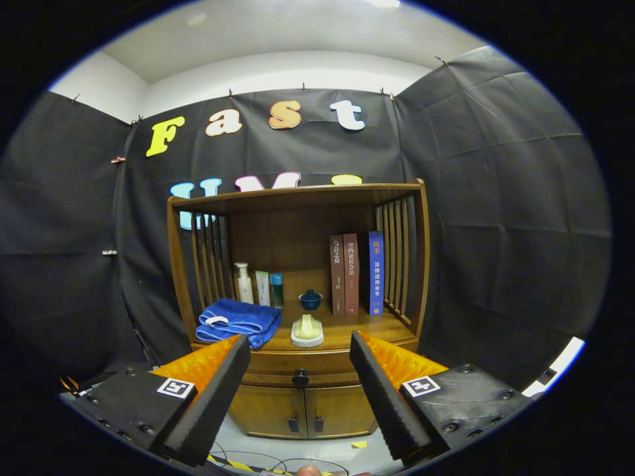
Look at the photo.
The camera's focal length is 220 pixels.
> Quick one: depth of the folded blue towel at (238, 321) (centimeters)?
~44.1 centimeters
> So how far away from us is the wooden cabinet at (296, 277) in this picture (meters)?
~0.742 meters
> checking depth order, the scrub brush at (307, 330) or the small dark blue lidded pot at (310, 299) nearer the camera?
the scrub brush
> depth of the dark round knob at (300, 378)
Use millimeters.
~359 millimeters
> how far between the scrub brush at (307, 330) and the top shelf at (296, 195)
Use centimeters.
~32.9 centimeters
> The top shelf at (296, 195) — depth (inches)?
~17.1 inches
